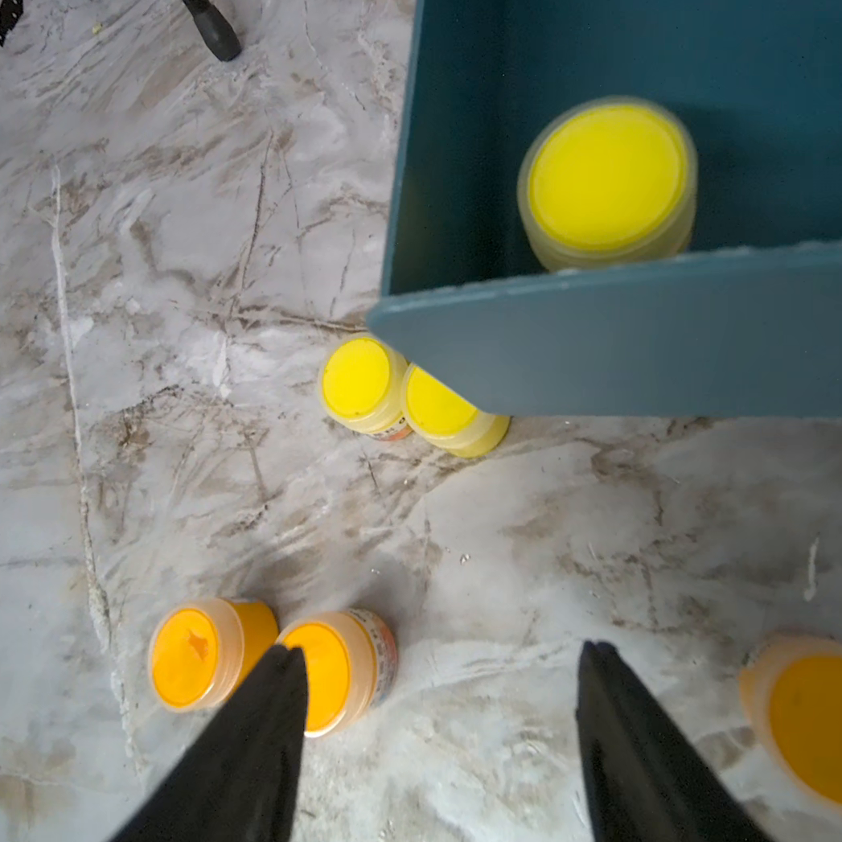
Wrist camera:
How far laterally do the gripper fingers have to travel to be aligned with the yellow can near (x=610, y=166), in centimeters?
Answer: Right: 3.2 cm
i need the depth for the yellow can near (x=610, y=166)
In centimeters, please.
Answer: 10.6 cm
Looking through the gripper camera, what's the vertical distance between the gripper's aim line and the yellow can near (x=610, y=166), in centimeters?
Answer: Up: 7.2 cm
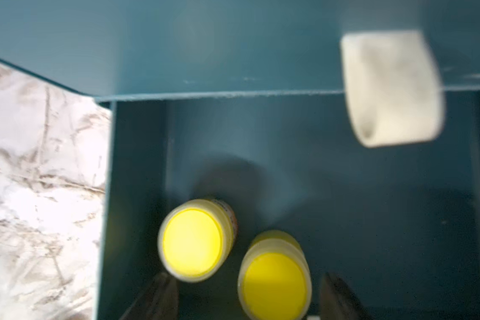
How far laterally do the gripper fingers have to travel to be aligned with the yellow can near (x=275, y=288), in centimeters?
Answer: Right: 1.1 cm
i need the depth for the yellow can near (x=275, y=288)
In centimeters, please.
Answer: 12.5 cm
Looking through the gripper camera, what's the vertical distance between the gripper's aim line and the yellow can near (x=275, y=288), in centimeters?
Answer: Down: 2.8 cm
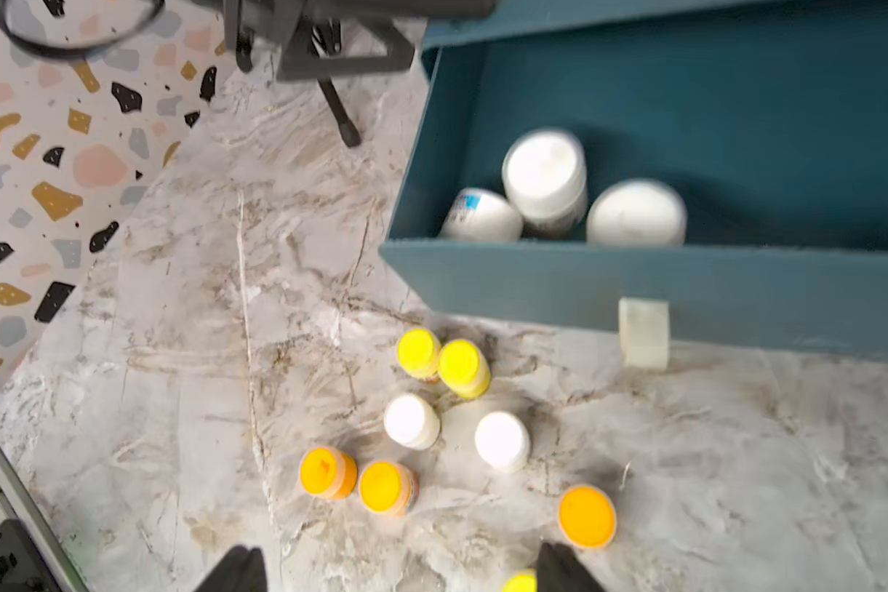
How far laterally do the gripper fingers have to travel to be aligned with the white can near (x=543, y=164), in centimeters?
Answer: Right: 5.8 cm
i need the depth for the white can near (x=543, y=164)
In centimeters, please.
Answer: 20.4 cm
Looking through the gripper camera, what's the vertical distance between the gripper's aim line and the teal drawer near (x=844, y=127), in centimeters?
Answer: Up: 5.5 cm
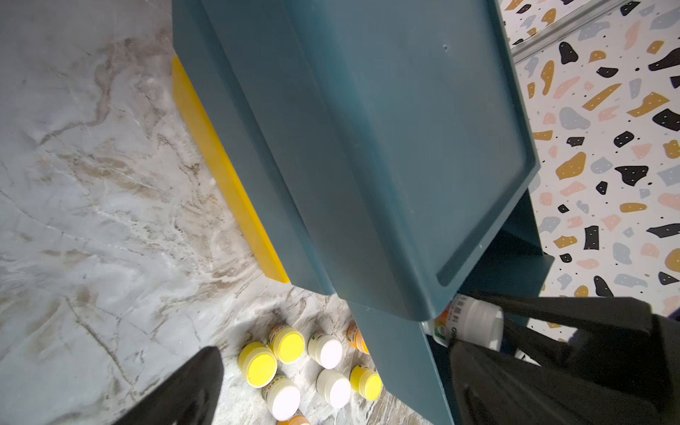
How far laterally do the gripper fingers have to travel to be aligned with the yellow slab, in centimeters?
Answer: Left: 12.6 cm
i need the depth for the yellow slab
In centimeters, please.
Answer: 20.2 cm
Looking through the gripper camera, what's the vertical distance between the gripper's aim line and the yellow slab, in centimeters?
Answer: Up: 8.3 cm
